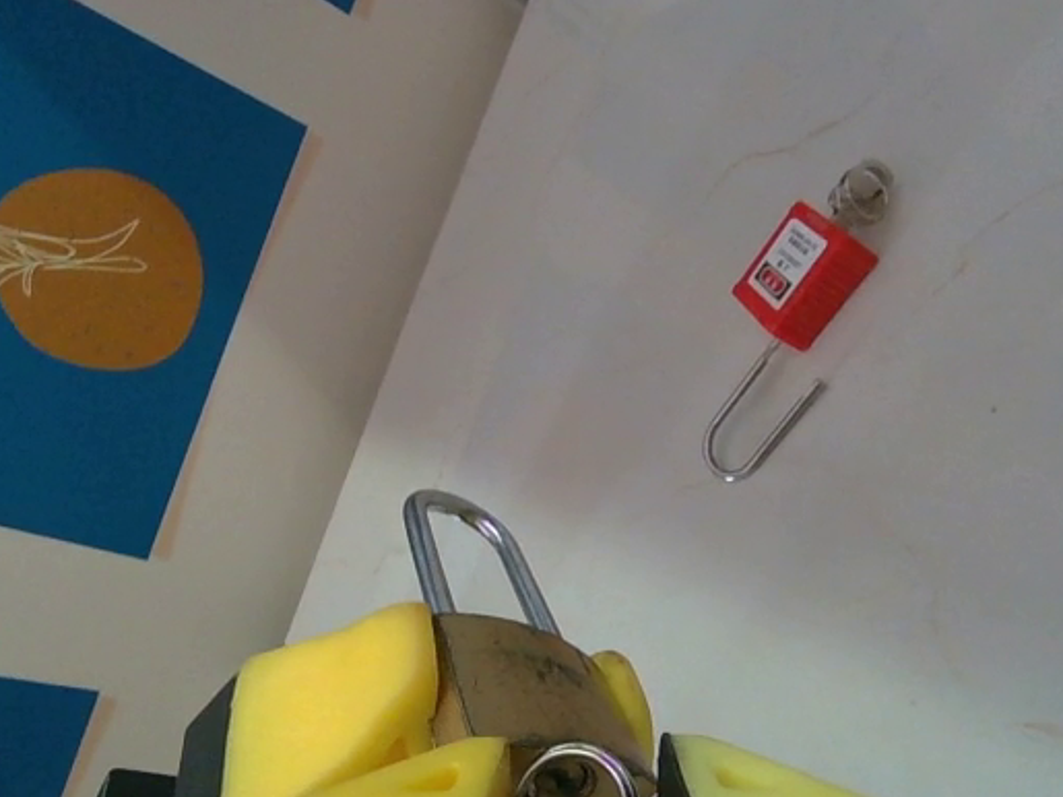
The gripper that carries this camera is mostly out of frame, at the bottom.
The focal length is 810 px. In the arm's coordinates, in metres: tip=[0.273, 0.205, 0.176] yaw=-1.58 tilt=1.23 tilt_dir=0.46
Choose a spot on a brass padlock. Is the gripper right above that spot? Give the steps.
Brass padlock: pixel (519, 684)
Where the gripper would land: (645, 786)
Error right in the image: about -0.010 m
Error up in the image: about 0.012 m
Image right, in the arm's axes = (cos(yaw), sin(yaw)) = (cos(-1.58), sin(-1.58)) = (-0.009, -1.000)
Image up, in the arm's axes = (-sin(yaw), cos(yaw)) = (1.000, -0.009)
Move = error right * image right + error up * image up = -0.010 * (-0.009, -1.000) + 0.012 * (1.000, -0.009) = (0.012, 0.010) m
Goal = tip + move = (0.273, 0.205) + (0.012, 0.010) = (0.285, 0.215) m
Length of the move = sqrt(0.012^2 + 0.010^2) = 0.016 m
Lined up (within 0.02 m)? 0.016 < 0.02, so yes
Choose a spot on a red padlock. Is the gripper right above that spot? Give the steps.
Red padlock: pixel (812, 265)
Where the gripper would land: (645, 786)
Error right in the image: about -0.042 m, after correcting for the viewing angle (in raw pixels, the point is right of the landing spot)
Error up in the image: about 0.206 m
Image right, in the arm's axes = (cos(yaw), sin(yaw)) = (cos(-1.58), sin(-1.58)) = (-0.009, -1.000)
Image up, in the arm's axes = (-sin(yaw), cos(yaw)) = (1.000, -0.009)
Move = error right * image right + error up * image up = -0.042 * (-0.009, -1.000) + 0.206 * (1.000, -0.009) = (0.206, 0.040) m
Goal = tip + move = (0.273, 0.205) + (0.206, 0.040) = (0.479, 0.245) m
Length of the move = sqrt(0.206^2 + 0.040^2) = 0.210 m
Lined up (within 0.02 m)? 0.210 >= 0.02, so no
